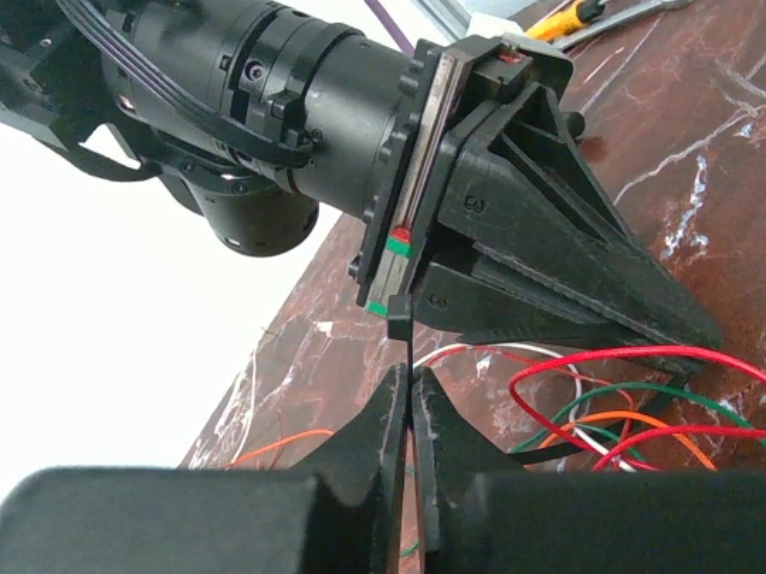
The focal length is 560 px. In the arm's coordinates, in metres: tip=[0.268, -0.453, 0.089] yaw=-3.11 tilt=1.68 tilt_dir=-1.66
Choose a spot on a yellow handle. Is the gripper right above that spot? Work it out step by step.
Yellow handle: at (566, 21)
Going straight down, the gripper lands at: (590, 496)
Offset right in the image ≈ 0.086 m, ignoring height (the point only appears left of the landing spot because of the viewpoint)
Offset up in the image ≈ 0.342 m
Image right, in the arm's axes = (cos(yaw), sin(yaw)) = (cos(-3.11), sin(-3.11)) = (-1.000, -0.032)
Image up, in the arm's axes = (-sin(yaw), cos(yaw)) = (0.032, -1.000)
Move = offset right · image right + offset up · image up = 0.086 · (-1.000, -0.032) + 0.342 · (0.032, -1.000) = (-0.075, -0.345) m
New position = tip + move = (0.268, -0.453) + (-0.075, -0.345) = (0.193, -0.798) m
Length of the move = √((-0.075)² + (-0.345)²) = 0.353 m
Lined up (within 0.02 m)? 0.353 ≥ 0.02, so no
